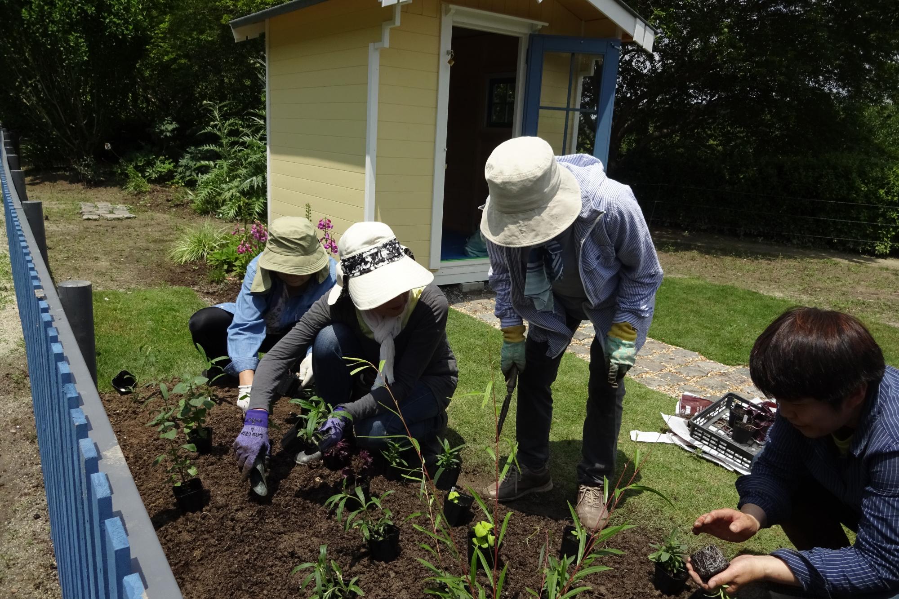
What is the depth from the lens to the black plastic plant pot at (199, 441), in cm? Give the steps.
Edges: (202, 427), (202, 454)
True size parallel to the image plane ≈ 12.2 cm
Apparent size = 454 - 427 = 27 px
Focal length ≈ 630 px
Depth = focal length · true size / apparent size = 630 · 12.2 / 27 = 284.7 cm
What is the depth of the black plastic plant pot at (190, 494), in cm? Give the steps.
Edges: (193, 477), (193, 511)
True size parallel to the image plane ≈ 13.5 cm
Apparent size = 511 - 477 = 34 px
Depth = focal length · true size / apparent size = 630 · 13.5 / 34 = 250.1 cm
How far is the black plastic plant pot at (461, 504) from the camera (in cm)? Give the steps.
Edges: (455, 487), (455, 526)
True size parallel to the image plane ≈ 15.4 cm
Apparent size = 526 - 487 = 39 px
Depth = focal length · true size / apparent size = 630 · 15.4 / 39 = 248.8 cm
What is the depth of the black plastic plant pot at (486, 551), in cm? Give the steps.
Edges: (467, 532), (504, 564)
True size parallel to the image plane ≈ 17.3 cm
Apparent size = √((504 - 467)² + (564 - 532)²) = 49 px
Depth = focal length · true size / apparent size = 630 · 17.3 / 49 = 222.4 cm
